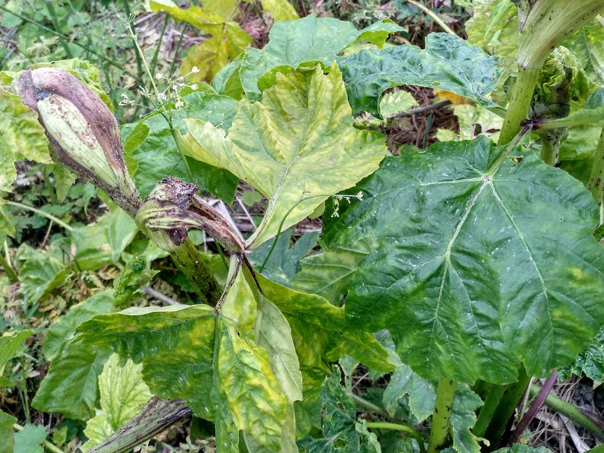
Query: Does the withered flower bud sheath near (x=80, y=131) measure wider than 8 cm across?
Result: No.
Query: In the real world, how long is the withered flower bud sheath near (x=80, y=131), in cm? Just the number.
Result: 10.1
Query: Before I do anything, I need to know how wide the yellow-green variegated leaf near (x=290, y=145) is. I need it in cm. Just the number.
Result: 11.9
Query: What's the depth to the withered flower bud sheath near (x=80, y=131), in cm? Just the number.
Result: 49.1
Query: Checking: how far is the yellow-green variegated leaf near (x=290, y=145) from my camera right now, in cm? Just the number.
Result: 53.3
